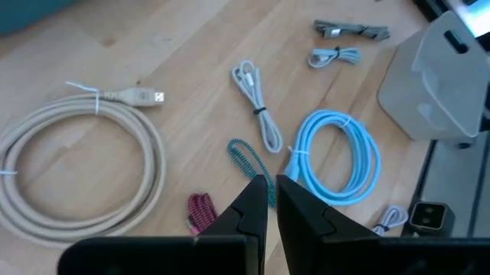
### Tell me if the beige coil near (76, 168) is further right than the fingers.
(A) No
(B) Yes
A

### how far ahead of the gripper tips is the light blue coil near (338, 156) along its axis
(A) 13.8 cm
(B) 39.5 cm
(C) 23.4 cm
C

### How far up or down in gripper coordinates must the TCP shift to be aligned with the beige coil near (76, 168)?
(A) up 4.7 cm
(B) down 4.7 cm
B

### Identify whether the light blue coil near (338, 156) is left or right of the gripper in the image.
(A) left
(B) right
B

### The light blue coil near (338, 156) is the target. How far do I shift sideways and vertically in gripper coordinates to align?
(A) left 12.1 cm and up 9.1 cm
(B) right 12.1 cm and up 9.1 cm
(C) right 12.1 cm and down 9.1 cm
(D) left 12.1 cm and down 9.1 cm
C

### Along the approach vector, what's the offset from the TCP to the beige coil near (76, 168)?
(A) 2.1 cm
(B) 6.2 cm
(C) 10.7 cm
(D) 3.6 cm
C

